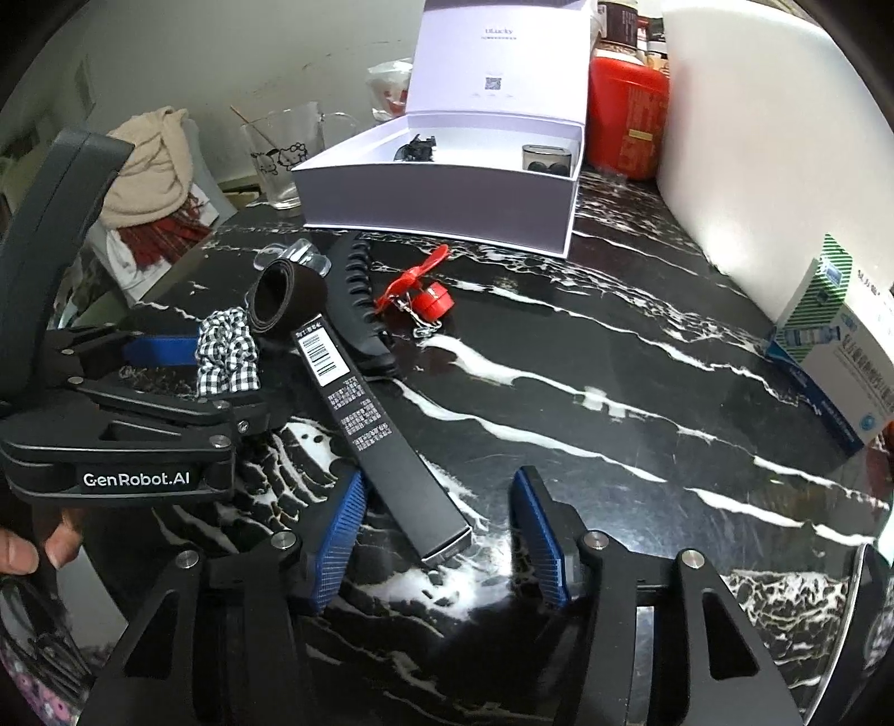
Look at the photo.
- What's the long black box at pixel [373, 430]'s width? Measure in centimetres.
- about 1.8 cm
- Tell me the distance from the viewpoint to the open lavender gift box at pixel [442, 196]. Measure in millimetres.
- about 211 mm
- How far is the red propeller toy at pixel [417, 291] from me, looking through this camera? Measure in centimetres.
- about 17.3 cm
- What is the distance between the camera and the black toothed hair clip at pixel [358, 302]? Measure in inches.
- about 6.9 in
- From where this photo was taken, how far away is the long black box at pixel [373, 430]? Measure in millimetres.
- about 117 mm
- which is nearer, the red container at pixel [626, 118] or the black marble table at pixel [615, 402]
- the black marble table
